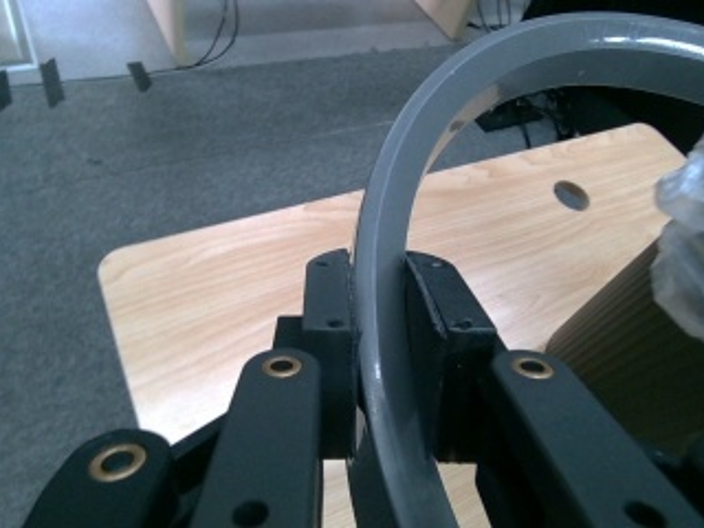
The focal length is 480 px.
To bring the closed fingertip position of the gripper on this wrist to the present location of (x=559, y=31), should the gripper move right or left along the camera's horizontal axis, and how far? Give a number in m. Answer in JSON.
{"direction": "right", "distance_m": 0.063}

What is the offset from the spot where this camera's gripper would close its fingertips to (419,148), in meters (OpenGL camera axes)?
(0.011, 0.036, -0.005)

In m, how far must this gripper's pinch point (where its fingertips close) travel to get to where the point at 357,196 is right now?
0.43

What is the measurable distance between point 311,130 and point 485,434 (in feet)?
5.07

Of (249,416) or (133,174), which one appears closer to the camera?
(249,416)

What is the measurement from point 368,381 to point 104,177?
1.38 meters

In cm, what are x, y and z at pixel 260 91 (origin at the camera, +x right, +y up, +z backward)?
(-31.0, 58.4, -160.2)

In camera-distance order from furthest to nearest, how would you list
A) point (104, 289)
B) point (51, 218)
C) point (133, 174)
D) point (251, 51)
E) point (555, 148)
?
point (251, 51) → point (133, 174) → point (51, 218) → point (555, 148) → point (104, 289)

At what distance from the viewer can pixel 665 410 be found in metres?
0.33

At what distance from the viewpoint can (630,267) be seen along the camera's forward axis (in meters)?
0.39

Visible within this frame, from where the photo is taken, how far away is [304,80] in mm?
1682

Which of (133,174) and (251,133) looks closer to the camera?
(133,174)

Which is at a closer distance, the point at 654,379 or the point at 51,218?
the point at 654,379

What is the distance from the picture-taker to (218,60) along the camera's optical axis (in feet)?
5.39

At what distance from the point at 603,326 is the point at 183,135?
131.9 centimetres

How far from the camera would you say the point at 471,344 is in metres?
0.08

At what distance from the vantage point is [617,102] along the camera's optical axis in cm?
160.8

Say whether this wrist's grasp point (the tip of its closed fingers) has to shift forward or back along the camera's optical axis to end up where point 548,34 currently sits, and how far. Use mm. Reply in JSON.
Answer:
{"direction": "forward", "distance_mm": 42}

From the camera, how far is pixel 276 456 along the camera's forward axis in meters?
0.05

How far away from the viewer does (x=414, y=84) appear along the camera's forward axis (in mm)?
1811

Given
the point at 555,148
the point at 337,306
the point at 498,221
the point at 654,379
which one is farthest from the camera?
the point at 555,148

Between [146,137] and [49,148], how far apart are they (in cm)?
25.5

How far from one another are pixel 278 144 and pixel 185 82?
1.285ft

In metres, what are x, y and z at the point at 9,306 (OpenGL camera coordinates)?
(-0.754, -0.094, -1.017)

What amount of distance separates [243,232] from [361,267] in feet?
1.28

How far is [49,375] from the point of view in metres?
0.96

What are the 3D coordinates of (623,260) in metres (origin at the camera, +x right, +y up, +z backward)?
(0.319, 0.004, -0.572)
